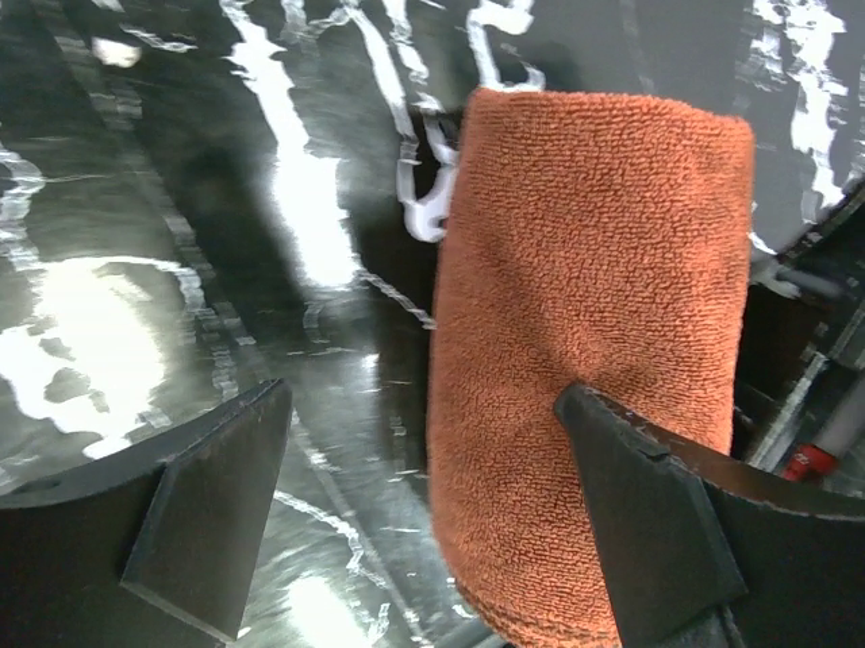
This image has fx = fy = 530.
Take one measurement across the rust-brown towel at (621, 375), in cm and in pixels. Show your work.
Real size ≈ 8.6 cm
Opposite edges: (432, 356), (732, 387)
Size in the image = √((732 - 432)² + (387 - 356)²) = 302 px
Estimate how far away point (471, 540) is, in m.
0.164
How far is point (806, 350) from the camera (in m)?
0.130
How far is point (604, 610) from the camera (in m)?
0.145
